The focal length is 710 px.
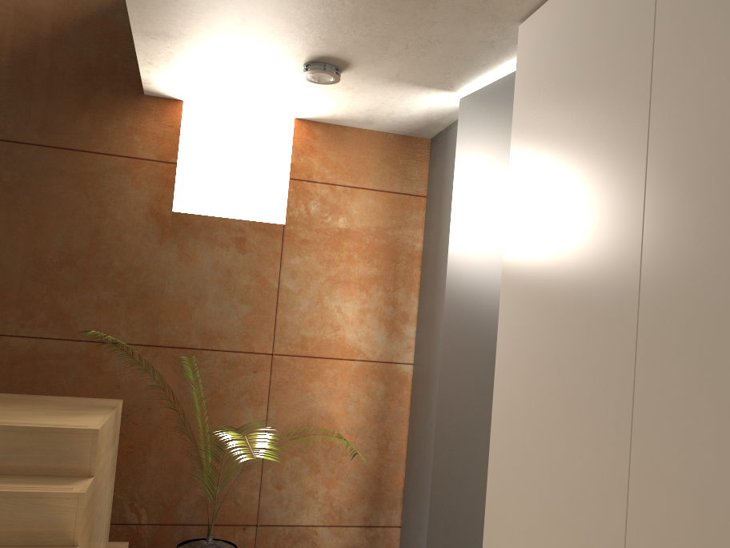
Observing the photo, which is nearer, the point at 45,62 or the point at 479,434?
the point at 479,434

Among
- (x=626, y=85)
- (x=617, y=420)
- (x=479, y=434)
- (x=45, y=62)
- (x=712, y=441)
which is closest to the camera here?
(x=712, y=441)

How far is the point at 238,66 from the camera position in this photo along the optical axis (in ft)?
10.7

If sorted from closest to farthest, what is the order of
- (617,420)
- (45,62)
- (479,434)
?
(617,420) < (479,434) < (45,62)

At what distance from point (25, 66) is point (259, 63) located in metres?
1.34

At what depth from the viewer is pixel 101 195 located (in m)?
3.71

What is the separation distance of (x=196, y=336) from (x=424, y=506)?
58.6 inches

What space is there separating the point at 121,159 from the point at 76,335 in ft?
3.08

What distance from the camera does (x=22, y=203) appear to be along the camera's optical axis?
3615mm

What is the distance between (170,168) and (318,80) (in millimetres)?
1042

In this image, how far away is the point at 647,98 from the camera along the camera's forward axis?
69.1 inches

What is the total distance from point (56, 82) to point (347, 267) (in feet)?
5.87

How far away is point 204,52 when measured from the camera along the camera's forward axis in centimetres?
312

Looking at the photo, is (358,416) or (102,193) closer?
(102,193)

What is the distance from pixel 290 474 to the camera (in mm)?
3851

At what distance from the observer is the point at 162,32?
2.94 m

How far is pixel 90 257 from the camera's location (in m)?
3.68

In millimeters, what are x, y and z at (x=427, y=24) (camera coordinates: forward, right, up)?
(2648, 231, 925)

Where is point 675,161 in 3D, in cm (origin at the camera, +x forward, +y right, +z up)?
(162, 71, 26)

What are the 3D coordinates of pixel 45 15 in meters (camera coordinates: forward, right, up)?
(3.70, -1.64, 1.32)

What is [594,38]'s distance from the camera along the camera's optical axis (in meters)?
2.03

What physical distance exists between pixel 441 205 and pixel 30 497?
7.87 ft

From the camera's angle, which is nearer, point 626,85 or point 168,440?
point 626,85
